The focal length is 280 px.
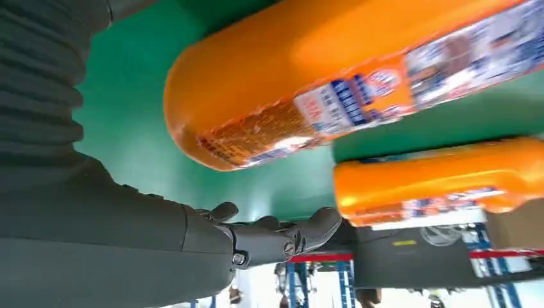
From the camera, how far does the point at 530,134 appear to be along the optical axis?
1.024ft

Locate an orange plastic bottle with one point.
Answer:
(308, 71)

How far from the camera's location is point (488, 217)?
692mm

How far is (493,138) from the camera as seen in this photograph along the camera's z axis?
12.69 inches

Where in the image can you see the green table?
[129, 135]
